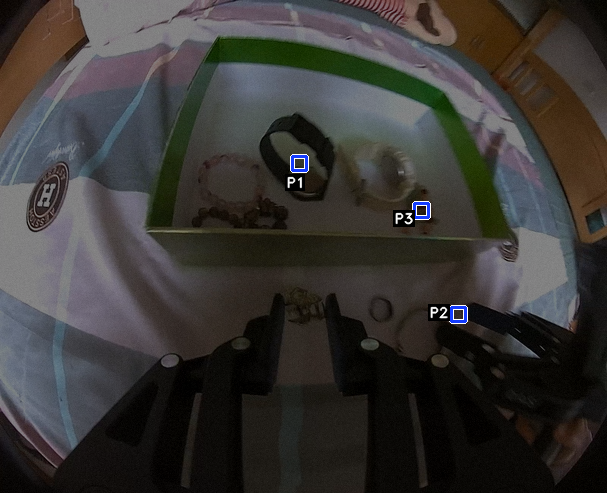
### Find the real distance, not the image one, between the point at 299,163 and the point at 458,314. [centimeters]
22.6 cm

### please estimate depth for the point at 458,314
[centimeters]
20.1 cm

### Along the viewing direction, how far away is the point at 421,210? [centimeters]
21.6 cm

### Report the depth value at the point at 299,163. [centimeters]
20.7 cm

